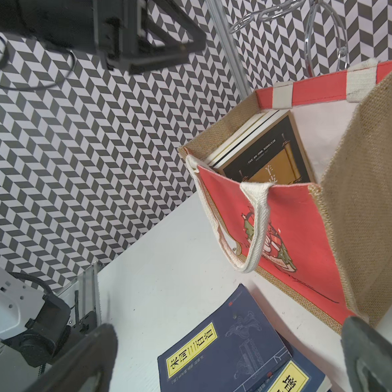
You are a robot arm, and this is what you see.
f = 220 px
### From this vantage point, how far off is the black-and-gold book located at (268, 152)? Answer in cm. Answer in JSON.
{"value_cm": 34.8}

### I need to center on the black-and-gold book located at (268, 152). Shift left or right? Answer in JSON.
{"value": "right"}

